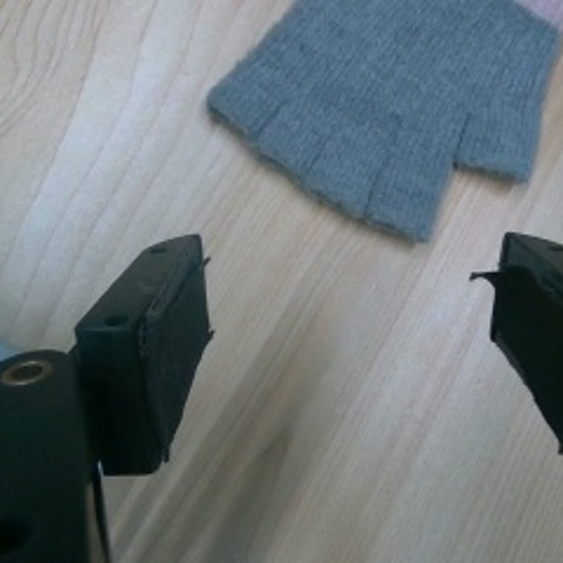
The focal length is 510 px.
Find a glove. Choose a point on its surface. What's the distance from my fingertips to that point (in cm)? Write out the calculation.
Where the fingertips would meet: pixel (341, 259), depth ≈ 10.8 cm
Glove: pixel (385, 90), depth ≈ 19.4 cm
Ahead = object depth − fingertip depth = 19.4 − 10.8 = 8.6 cm
Right of the fingertips ≈ 2.1 cm
Down from the fingertips ≈ -6.9 cm
Total distance = √(ahead² + right² + down²) = √(8.6² + 2.1² + (-6.9)²) = 11.2 cm
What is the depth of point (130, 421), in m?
0.077
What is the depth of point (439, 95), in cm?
19.7
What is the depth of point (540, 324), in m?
0.091
